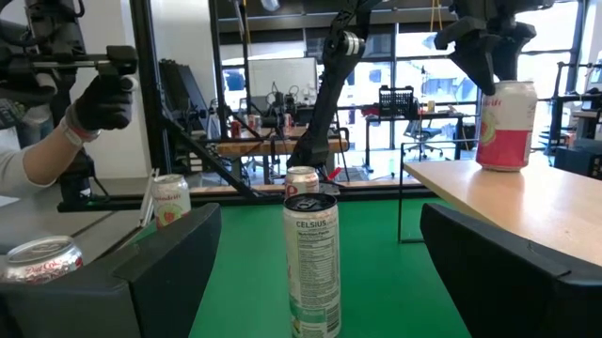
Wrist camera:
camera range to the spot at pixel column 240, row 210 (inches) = 31.4
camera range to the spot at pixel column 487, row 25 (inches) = 16.9
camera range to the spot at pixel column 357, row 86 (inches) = 165.0
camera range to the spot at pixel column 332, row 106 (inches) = 27.3
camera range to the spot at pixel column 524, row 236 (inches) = 9.5
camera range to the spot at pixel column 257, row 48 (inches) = 167.4
